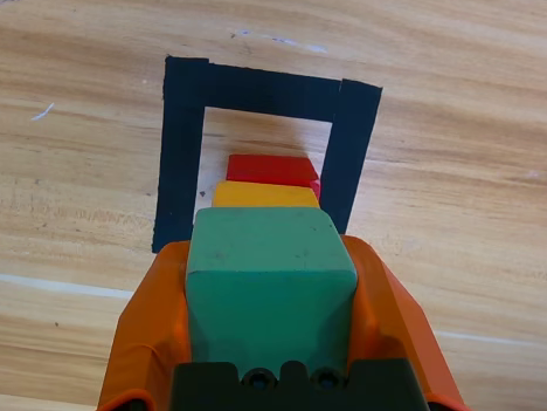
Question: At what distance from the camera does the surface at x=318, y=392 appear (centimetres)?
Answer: approximately 7 cm

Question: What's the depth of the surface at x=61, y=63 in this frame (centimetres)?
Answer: approximately 21 cm

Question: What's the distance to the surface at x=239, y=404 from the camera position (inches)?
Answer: approximately 3 in

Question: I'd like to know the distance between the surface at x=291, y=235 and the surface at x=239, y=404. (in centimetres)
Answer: approximately 6 cm

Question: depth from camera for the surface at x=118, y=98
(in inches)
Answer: approximately 9 in

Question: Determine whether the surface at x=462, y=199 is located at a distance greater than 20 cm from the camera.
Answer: yes

